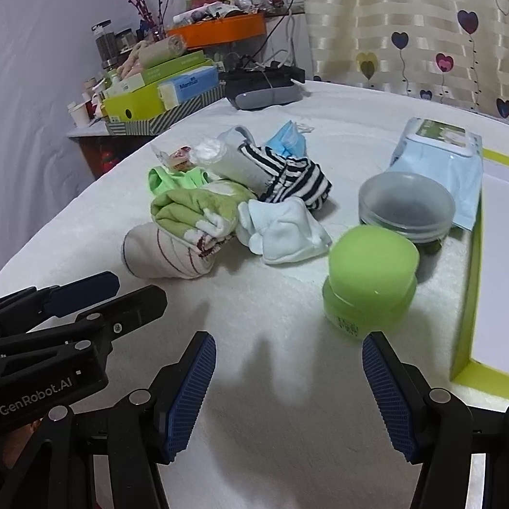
The green cloth at pixel (163, 179) is the target. Which way does the round green lid at pixel (373, 262) have to move in the image to reach it, right or left?
left

Hey, in this wrist-cam shot, is the green cloth at pixel (163, 179) down or up from the round green lid at pixel (373, 262)?
up

depth relative to the camera, the green cloth at pixel (163, 179) vs the round green lid at pixel (373, 262): farther or closer?
farther

Pick the black-and-white striped garment at pixel (294, 177) as your reference: is the green cloth at pixel (163, 179) to the left or to the right in the frame?
left

